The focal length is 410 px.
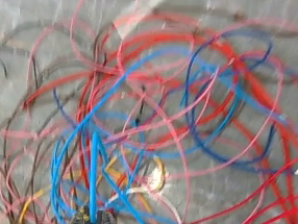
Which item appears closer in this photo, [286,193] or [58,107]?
[286,193]

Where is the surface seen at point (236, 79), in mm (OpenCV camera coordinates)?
(63, -23, 315)

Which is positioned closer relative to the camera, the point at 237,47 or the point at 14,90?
the point at 237,47

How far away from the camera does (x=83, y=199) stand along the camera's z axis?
0.31m

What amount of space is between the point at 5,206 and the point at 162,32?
0.20m

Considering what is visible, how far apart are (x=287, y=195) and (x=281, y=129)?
4.6 cm

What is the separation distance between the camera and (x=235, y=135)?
0.992 ft

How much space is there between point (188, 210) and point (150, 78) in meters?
0.11

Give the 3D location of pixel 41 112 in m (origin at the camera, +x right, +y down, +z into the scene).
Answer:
(-0.094, 0.000, 0.351)

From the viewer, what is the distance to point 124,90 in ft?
1.10

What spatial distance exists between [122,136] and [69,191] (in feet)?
0.20

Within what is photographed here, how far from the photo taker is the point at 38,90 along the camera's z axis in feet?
1.18

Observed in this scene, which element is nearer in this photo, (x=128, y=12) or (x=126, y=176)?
(x=126, y=176)

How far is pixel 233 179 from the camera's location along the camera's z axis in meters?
0.29

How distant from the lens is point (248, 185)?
11.38 inches

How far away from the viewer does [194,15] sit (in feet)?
1.12

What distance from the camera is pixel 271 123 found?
11.76 inches
